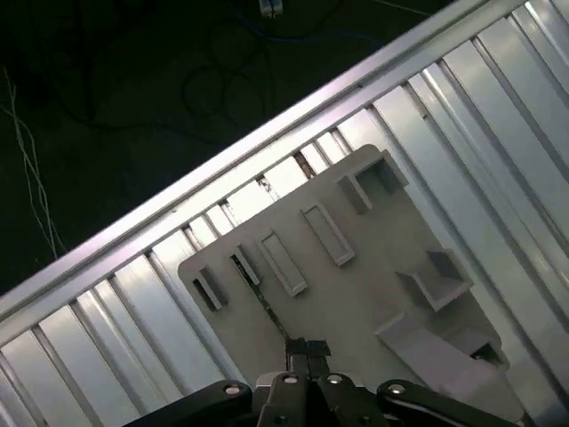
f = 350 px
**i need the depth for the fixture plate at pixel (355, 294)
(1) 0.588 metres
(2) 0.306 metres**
(2)

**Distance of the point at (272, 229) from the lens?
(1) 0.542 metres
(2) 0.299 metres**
(2)

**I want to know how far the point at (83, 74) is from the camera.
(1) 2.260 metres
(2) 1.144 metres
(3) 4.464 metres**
(2)

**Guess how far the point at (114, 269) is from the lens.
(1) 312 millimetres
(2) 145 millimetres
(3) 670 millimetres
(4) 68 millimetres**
(1)

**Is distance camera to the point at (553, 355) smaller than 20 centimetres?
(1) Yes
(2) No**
(2)

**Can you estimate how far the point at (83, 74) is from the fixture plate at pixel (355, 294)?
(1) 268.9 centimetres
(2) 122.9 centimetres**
(2)

